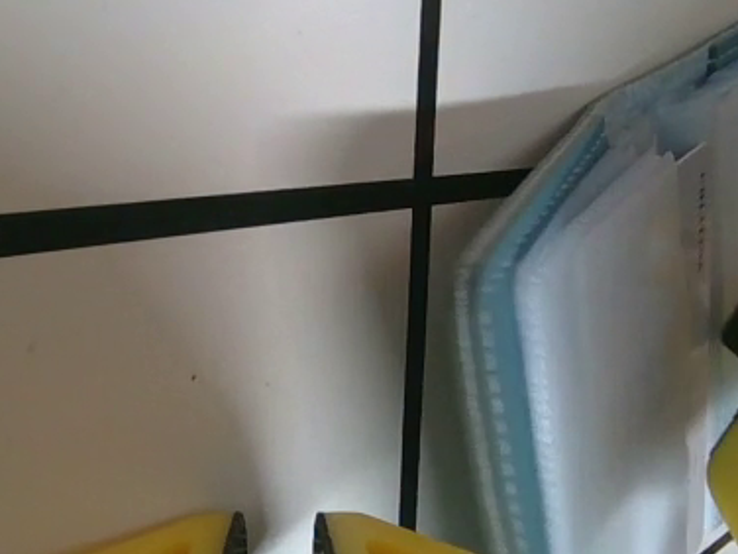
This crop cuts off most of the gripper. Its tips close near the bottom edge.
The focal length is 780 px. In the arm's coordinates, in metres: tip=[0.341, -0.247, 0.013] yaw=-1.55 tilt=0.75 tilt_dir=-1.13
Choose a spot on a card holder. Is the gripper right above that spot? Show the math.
Card holder: at (687, 185)
Where the gripper would land: (259, 534)
Gap right in the image ≈ 0.082 m
Gap up in the image ≈ 0.039 m
Image right, in the arm's axes = (cos(yaw), sin(yaw)) = (cos(-1.55), sin(-1.55)) = (0.021, -1.000)
Image up, in the arm's axes = (-sin(yaw), cos(yaw)) = (1.000, 0.021)
Move = gap right × image right + gap up × image up = 0.082 × (0.021, -1.000) + 0.039 × (1.000, 0.021) = (0.041, -0.081) m
Target = tip + move = (0.341, -0.247) + (0.041, -0.081) = (0.382, -0.328) m
Length of the move = √(0.041² + (-0.081)²) = 0.091 m
Lined up (within 0.02 m)? 0.091 ≥ 0.02, so no
